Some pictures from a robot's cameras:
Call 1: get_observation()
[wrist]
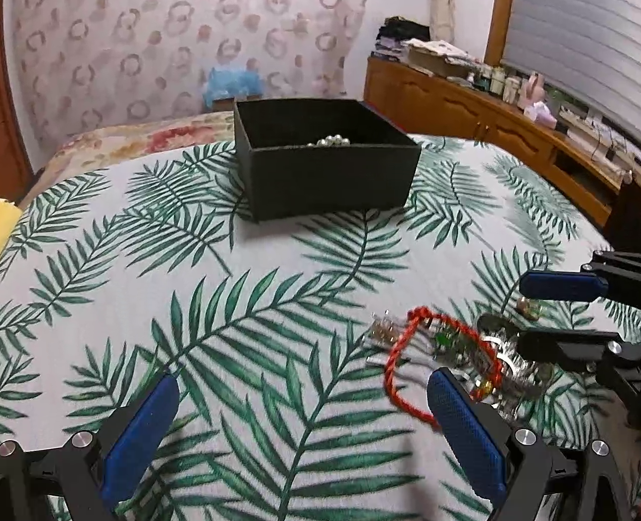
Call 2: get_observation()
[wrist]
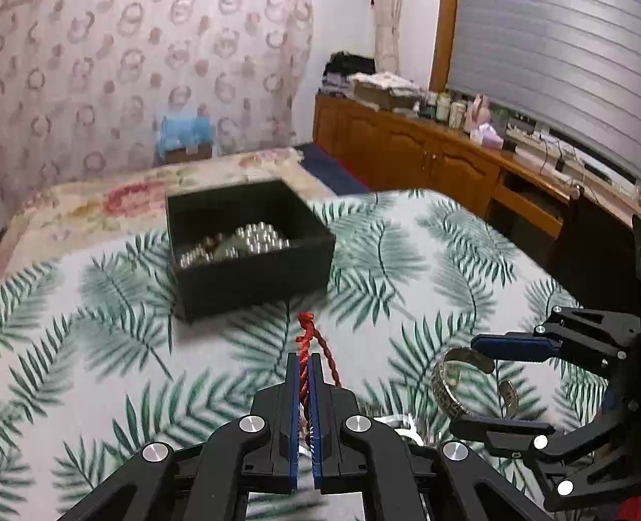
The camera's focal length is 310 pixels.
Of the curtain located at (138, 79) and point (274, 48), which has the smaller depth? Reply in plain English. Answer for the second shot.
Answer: Going with the curtain located at (138, 79).
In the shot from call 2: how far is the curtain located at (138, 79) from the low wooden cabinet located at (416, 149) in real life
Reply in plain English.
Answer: Roughly 169.3 cm.
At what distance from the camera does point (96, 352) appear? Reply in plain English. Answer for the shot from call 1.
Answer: Close to 12.9 cm.
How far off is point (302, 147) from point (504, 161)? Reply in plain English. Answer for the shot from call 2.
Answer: I get 98.5 cm.
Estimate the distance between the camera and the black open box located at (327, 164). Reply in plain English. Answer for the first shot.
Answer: Somewhere near 20.2 cm.
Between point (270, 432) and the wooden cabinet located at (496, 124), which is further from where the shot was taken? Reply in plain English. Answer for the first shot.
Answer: I think the wooden cabinet located at (496, 124).
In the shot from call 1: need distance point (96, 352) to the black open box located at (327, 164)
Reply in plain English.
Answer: 18.3 cm or so.
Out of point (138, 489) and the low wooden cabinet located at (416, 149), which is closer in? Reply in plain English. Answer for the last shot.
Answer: Point (138, 489), I think.
